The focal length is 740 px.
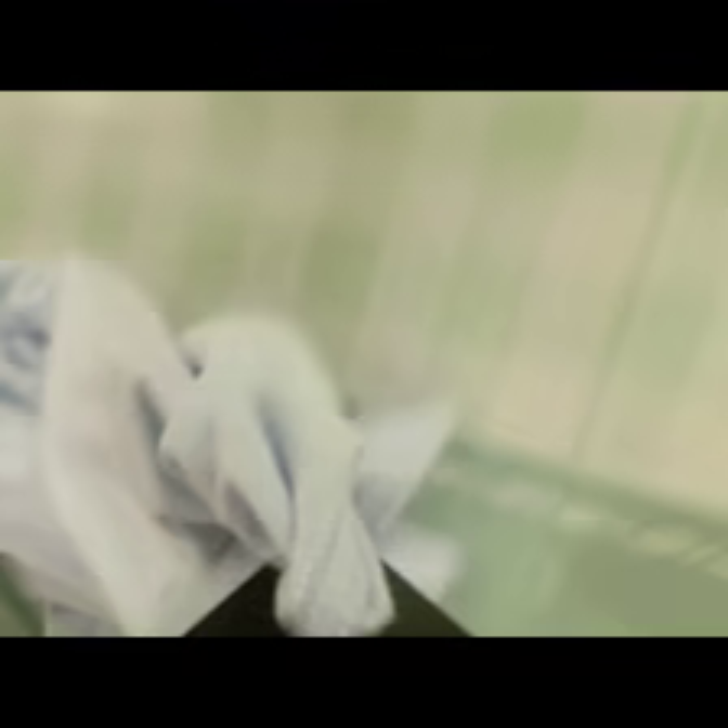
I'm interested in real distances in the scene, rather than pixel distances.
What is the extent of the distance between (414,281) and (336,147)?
8.4cm

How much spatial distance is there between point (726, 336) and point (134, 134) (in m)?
0.329

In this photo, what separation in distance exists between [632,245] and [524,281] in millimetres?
48

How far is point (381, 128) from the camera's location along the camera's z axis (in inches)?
14.96

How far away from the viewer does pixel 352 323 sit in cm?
38.7

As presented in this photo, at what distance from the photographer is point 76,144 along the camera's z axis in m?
0.449

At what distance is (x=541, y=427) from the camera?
1.148 ft

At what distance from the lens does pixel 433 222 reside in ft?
1.208

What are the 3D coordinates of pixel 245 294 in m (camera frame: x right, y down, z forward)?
(-0.039, -0.061, 0.412)

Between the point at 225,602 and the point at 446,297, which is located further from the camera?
the point at 446,297

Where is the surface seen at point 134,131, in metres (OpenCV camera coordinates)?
(-0.105, -0.159, 0.434)

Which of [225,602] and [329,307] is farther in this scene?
[329,307]

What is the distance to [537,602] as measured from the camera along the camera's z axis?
34.9 cm

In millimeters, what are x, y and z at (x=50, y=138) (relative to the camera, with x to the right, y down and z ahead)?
(-162, -162, 455)

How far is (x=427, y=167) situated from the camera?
1.211ft

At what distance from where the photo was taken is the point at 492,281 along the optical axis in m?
0.357

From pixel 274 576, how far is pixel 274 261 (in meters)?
0.271

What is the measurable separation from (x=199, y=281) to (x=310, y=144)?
0.096m

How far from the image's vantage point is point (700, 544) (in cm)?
32.4

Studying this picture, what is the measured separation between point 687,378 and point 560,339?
56 mm

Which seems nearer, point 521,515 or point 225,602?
point 225,602
